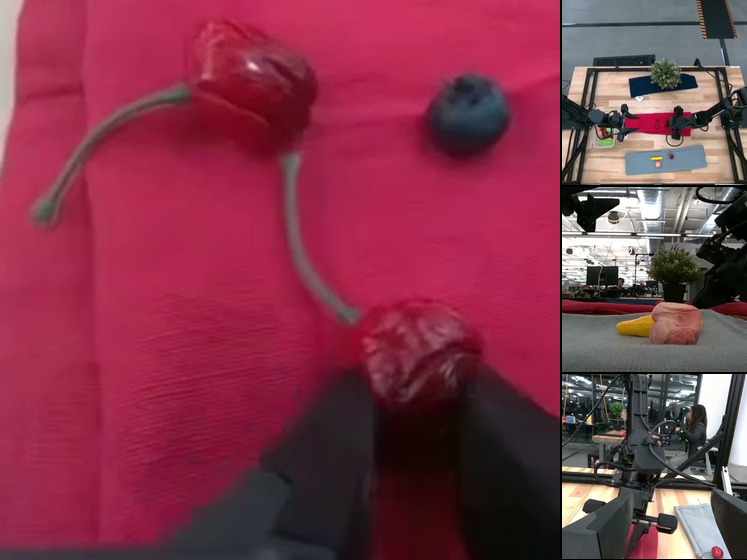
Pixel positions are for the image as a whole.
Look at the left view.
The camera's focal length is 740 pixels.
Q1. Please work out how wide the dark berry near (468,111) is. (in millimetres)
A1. 15 mm

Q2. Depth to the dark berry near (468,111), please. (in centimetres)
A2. 13.1 cm

